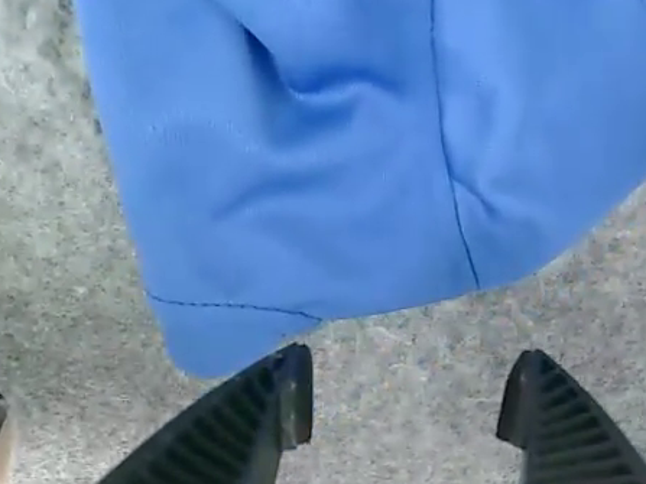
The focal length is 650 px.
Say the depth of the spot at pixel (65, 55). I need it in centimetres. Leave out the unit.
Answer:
18.2
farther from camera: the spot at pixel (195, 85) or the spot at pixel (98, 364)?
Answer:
spot at pixel (98, 364)
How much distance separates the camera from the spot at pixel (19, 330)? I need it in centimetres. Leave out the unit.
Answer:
21.1
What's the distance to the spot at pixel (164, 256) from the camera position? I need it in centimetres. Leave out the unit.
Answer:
19.4
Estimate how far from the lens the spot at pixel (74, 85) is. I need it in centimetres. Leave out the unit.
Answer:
18.5
